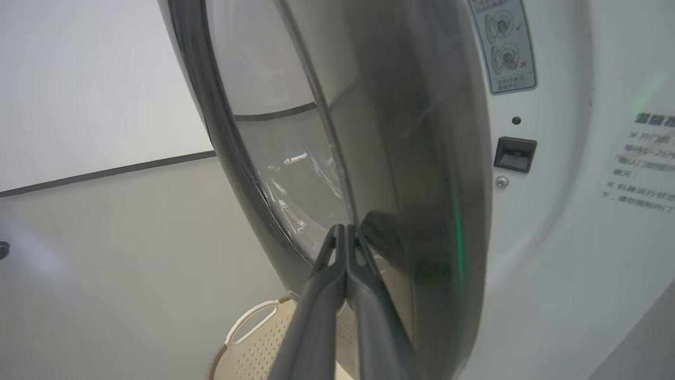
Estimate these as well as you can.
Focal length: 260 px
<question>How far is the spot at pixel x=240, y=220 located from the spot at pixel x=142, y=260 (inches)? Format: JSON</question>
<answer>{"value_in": 12.6}</answer>
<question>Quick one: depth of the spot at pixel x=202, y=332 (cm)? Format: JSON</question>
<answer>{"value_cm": 57.2}</answer>
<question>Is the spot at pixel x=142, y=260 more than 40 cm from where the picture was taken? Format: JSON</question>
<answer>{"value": true}</answer>
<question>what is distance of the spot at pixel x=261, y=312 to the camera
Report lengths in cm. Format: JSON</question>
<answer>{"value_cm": 46.5}</answer>
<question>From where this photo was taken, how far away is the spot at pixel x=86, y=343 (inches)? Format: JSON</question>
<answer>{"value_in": 22.5}</answer>
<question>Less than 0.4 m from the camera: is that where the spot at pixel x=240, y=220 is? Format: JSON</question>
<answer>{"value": false}</answer>
